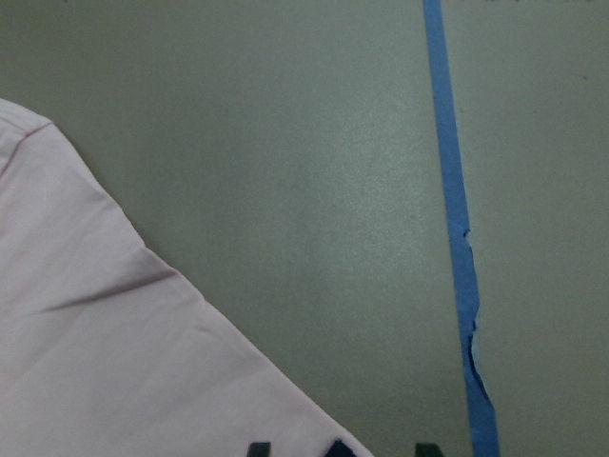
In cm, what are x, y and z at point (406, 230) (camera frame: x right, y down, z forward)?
(4.6, 0.2, 19.9)

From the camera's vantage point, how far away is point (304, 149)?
0.22 metres

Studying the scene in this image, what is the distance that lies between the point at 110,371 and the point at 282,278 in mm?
78

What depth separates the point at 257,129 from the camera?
0.731 feet

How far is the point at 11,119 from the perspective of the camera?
8.89 inches

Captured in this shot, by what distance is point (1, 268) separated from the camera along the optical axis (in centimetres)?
19.5

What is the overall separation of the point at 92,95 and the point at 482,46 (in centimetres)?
21.3

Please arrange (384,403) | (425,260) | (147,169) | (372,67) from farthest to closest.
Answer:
1. (372,67)
2. (147,169)
3. (425,260)
4. (384,403)

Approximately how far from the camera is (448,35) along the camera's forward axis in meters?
0.25

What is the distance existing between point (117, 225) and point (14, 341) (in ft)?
0.21

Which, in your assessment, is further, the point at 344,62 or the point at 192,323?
the point at 344,62

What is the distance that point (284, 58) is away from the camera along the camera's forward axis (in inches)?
9.51

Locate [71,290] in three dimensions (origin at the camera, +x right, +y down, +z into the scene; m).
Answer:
(-0.101, 0.028, 0.190)

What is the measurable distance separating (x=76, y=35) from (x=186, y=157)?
0.11 metres

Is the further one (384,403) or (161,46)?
(161,46)

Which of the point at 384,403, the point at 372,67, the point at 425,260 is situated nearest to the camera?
the point at 384,403

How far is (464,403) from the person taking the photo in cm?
16.9

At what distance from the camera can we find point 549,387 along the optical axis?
171 mm

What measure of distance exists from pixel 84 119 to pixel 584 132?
0.25 m

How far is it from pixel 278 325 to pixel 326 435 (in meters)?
0.05

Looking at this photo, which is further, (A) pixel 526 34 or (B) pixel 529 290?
(A) pixel 526 34

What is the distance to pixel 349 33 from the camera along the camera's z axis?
0.25 meters

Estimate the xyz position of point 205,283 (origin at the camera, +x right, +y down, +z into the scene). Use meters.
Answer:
(-0.044, 0.024, 0.191)
